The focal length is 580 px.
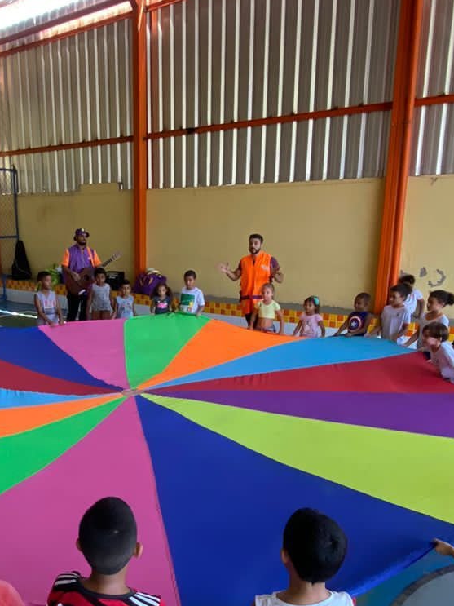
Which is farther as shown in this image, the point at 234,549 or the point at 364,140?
the point at 364,140

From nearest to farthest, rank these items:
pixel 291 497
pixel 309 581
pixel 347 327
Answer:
pixel 309 581, pixel 291 497, pixel 347 327

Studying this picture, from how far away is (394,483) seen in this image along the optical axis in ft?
8.77

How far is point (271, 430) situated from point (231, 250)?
659cm

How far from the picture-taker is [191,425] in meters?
3.11

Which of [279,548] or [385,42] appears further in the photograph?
[385,42]

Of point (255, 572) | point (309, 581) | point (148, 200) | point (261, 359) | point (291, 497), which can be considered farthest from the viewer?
point (148, 200)

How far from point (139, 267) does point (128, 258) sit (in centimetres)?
38

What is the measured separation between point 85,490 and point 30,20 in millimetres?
11678

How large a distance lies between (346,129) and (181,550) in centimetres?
737

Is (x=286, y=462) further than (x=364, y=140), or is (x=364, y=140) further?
(x=364, y=140)

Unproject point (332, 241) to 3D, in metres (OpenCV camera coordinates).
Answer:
(1.40, -0.83, 8.67)

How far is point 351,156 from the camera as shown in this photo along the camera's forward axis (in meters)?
8.50

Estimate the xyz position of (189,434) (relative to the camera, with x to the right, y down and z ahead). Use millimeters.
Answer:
(-209, 690, 3004)

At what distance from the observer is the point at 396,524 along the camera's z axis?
2.33 metres

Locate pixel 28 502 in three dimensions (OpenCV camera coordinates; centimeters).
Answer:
(-85, 85, 232)

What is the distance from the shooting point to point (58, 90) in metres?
11.2

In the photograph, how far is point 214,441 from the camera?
2956 millimetres

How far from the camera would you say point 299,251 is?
8.93m

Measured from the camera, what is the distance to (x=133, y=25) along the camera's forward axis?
9976mm

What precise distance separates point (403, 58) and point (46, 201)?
7024 mm

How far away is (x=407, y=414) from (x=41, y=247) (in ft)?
32.9

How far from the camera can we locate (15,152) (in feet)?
39.6
